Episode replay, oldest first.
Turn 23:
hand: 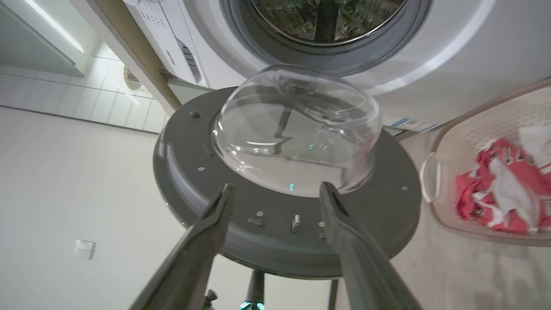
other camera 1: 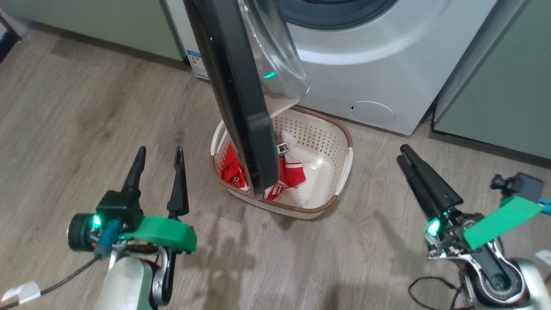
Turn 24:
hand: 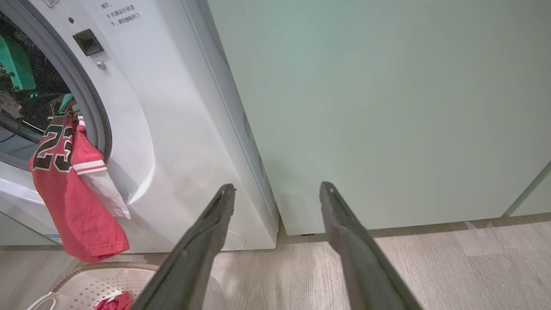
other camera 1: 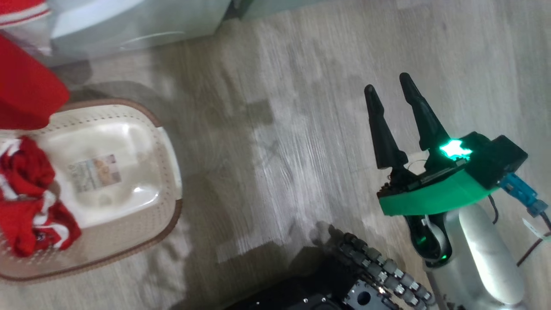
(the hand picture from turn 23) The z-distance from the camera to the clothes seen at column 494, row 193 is 0.387m.
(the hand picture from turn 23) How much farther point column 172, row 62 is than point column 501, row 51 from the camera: 0.176m.
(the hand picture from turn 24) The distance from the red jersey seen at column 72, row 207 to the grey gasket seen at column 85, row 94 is 0.190m.
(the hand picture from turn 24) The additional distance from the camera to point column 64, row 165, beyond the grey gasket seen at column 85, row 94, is 0.053m.
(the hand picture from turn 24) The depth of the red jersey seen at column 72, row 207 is 0.318m.
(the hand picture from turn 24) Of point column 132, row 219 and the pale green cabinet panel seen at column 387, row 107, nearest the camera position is the pale green cabinet panel seen at column 387, row 107.
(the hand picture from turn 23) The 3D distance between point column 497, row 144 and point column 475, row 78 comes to 0.150m.
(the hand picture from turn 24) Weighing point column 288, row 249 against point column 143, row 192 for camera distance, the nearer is point column 143, row 192.
